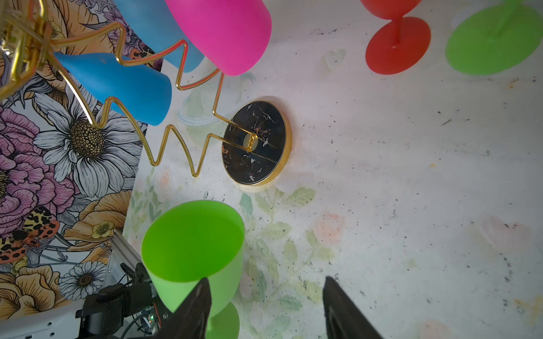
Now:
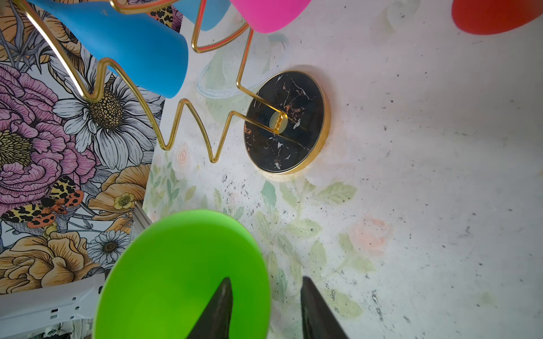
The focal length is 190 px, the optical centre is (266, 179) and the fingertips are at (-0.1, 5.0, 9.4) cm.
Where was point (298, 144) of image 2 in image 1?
[267, 159]
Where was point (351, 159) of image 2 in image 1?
[310, 168]
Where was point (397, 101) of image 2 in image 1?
[338, 121]
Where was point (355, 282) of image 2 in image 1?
[321, 270]
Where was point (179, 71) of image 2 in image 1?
[164, 103]
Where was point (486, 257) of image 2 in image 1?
[408, 231]
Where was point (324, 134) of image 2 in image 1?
[287, 149]
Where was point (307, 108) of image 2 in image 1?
[273, 130]
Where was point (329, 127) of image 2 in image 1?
[291, 143]
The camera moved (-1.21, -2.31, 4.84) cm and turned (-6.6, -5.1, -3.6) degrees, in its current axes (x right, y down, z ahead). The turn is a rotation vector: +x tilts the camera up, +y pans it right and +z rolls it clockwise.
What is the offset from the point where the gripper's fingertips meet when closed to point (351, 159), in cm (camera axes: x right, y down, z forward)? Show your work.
Same point in image 1: (310, 168)
Lens distortion: small
Corrected for the turn = (310, 168) rotated by (6.6, 5.1, 3.6) degrees = (330, 149)
Shift in x = 330 - 351 = -21 px
Pixels from centre = 330 - 266 = 64 px
Depth = (focal length * move right - pixels from centre * move ahead) / shift = (190 * (-1.21) - 64 * 4.84) / (-21) = (-229.9 - 309.76) / (-21) = -539.66 / (-21) = 25.7 cm
Right of the camera ~ 11.6 cm
Down from the camera ~ -2.5 cm
From the fingertips = (right, down, depth) - fingertips = (11.6, -2.5, 25.7) - (-0.1, 5.0, 9.4) = (11.7, -7.5, 16.3) cm
Between the fingers? no
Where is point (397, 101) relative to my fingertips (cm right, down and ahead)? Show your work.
Same point in image 1: (338, 121)
Lens distortion: small
Corrected for the turn = (338, 121) rotated by (6.6, 5.1, 3.6) degrees = (366, 99)
Shift in x = 366 - 397 = -31 px
Pixels from centre = 366 - 266 = 100 px
Depth = (focal length * move right - pixels from centre * move ahead) / shift = (190 * (-1.21) - 100 * 4.84) / (-31) = (-229.9 - 484) / (-31) = -713.9 / (-31) = 23.0 cm
Right of the camera ~ 15.9 cm
Down from the camera ~ -8.9 cm
From the fingertips = (right, down, depth) - fingertips = (15.9, -8.9, 23.0) - (-0.1, 5.0, 9.4) = (16.0, -13.9, 13.6) cm
Between the fingers? no
